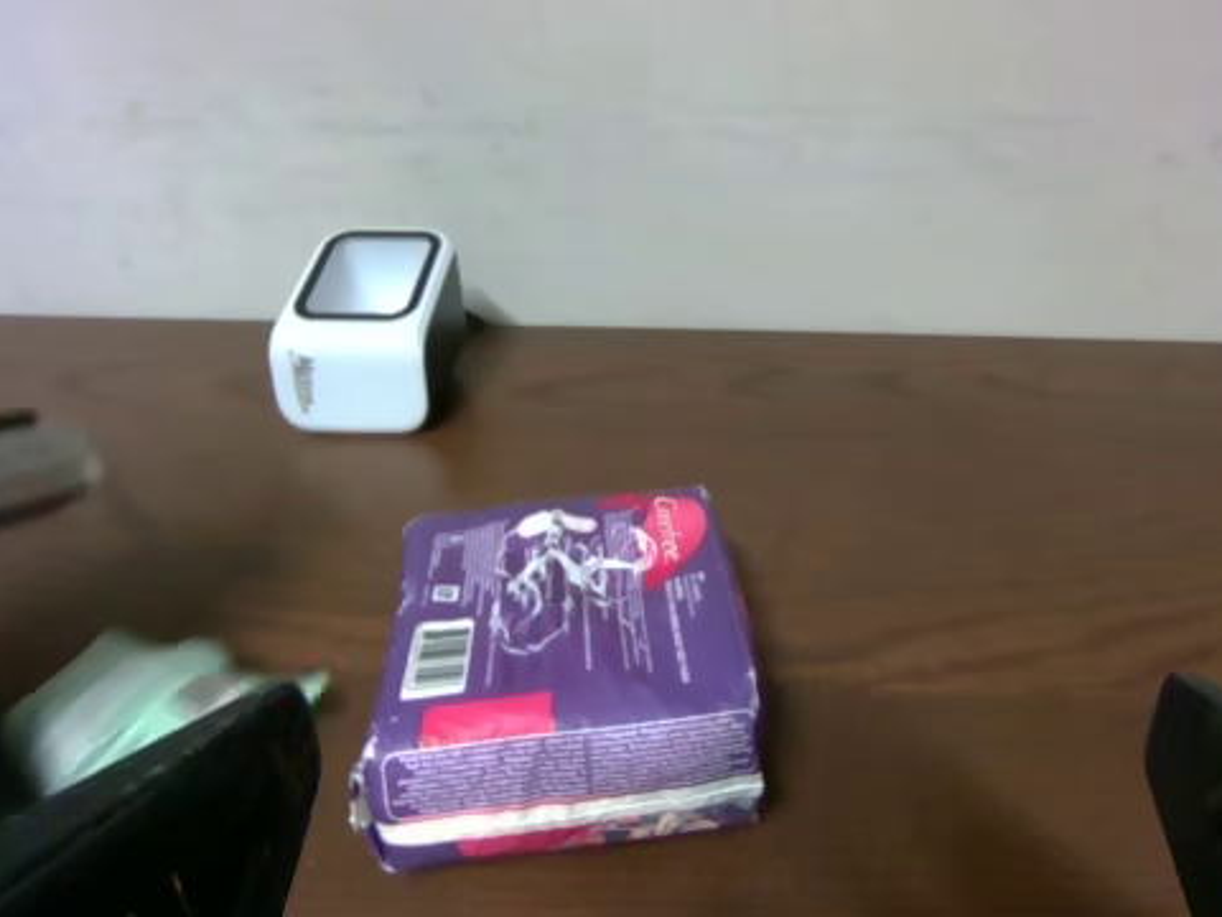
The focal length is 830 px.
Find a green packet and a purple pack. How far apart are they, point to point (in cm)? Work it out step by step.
Green packet: at (136, 686), depth ≈ 26.7 cm
Purple pack: at (566, 714), depth ≈ 22.5 cm
Offset in the image plane ≈ 14.9 cm
Depth offset = 26.7 - 22.5 = 4.2 cm
Distance = sqrt(offset in the image plane^2 + depth offset^2) = sqrt(14.9^2 + 4.2^2) = 15.5 cm
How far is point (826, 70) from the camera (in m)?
0.507
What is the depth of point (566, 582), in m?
0.269
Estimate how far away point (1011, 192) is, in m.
0.542
